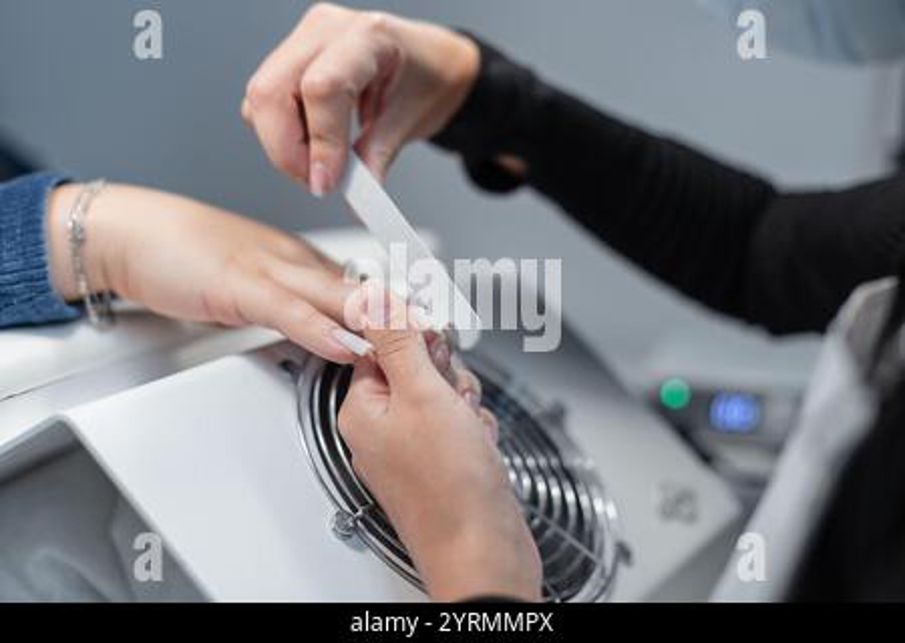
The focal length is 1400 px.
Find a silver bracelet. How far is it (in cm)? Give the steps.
Location: (77, 256)
Edge pixels: (85, 185), (95, 324)
Span in the image = √((95 − 85)² + (324 − 185)²) = 139 px
Physical span ≈ 6.8 cm
Distance = focal length × physical span / span in the image = 1400 × 6.8 / 139 = 68.5 cm
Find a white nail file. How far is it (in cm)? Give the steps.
Location: (415, 254)
Edge pixels: (348, 161), (473, 344)
Span in the image = √((473 − 348)² + (344 − 161)²) = 222 px
Physical span ≈ 10.2 cm
Distance = focal length × physical span / span in the image = 1400 × 10.2 / 222 = 64.3 cm
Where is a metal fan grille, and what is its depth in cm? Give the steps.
Location: (531, 475)
Edge pixels: (302, 426), (624, 551)
Span in the image = √((624 − 302)² + (551 − 426)²) = 345 px
Physical span ≈ 16.7 cm
Distance = focal length × physical span / span in the image = 1400 × 16.7 / 345 = 67.8 cm
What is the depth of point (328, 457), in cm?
61.5
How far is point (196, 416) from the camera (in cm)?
60.1
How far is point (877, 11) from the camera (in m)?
0.80
